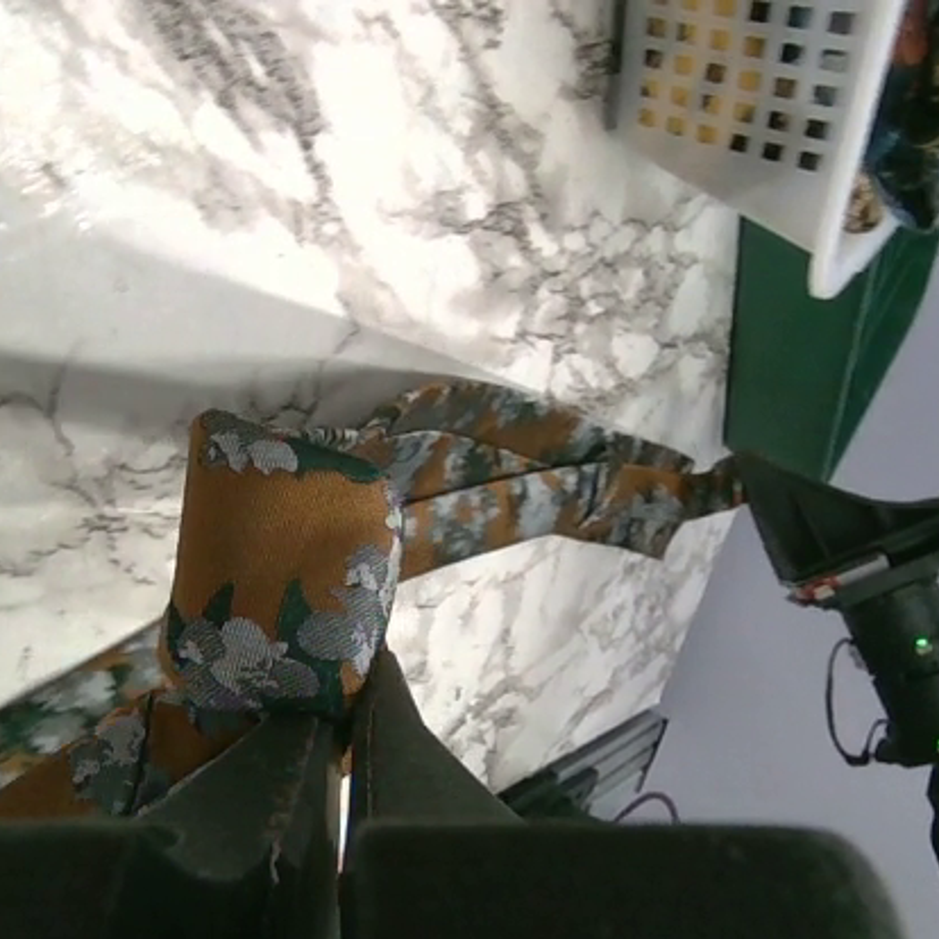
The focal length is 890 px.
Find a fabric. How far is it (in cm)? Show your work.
Pixel: (305, 527)
Endpoints: (202, 417), (349, 709)
Apparent span = sqrt((349 - 202)^2 + (709 - 417)^2) = 327 px
Physical span ≈ 4.2 cm
Depth = focal length * physical span / apparent span = 890 * 4.2 / 327 = 11.4 cm
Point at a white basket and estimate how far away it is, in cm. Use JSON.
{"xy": [747, 96], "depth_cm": 30.4}
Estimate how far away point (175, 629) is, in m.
0.113
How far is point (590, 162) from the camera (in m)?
0.366
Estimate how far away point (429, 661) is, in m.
0.424
